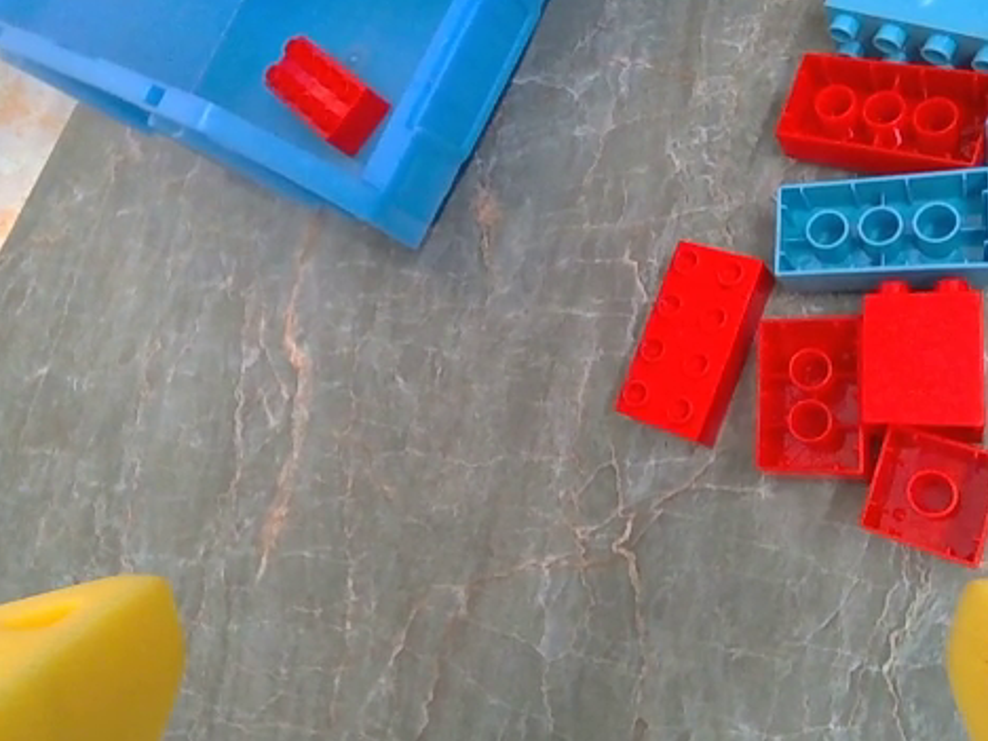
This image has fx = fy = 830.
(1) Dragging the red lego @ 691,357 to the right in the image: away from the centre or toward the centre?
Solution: Away from the centre.
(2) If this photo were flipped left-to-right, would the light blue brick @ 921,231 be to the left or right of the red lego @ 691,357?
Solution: Left.
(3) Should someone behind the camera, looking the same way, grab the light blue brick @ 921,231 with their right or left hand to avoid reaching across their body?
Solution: Right.
